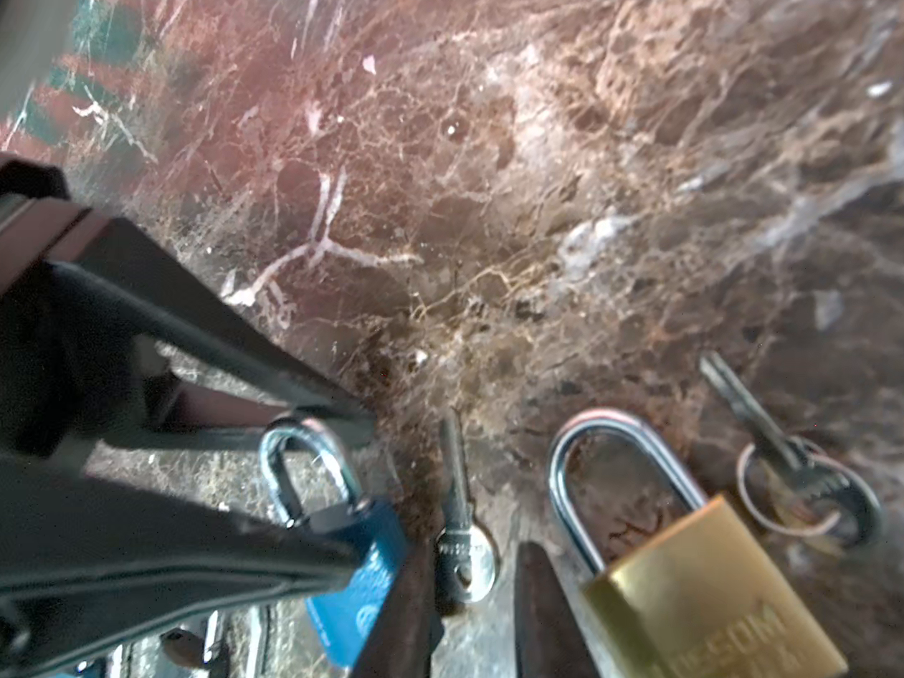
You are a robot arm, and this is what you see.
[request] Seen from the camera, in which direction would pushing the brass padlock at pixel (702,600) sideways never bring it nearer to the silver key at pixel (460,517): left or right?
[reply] Right.
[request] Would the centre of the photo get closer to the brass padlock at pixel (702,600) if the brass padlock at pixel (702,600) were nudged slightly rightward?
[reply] No.
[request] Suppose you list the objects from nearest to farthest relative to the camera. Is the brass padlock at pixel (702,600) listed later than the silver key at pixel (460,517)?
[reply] No.
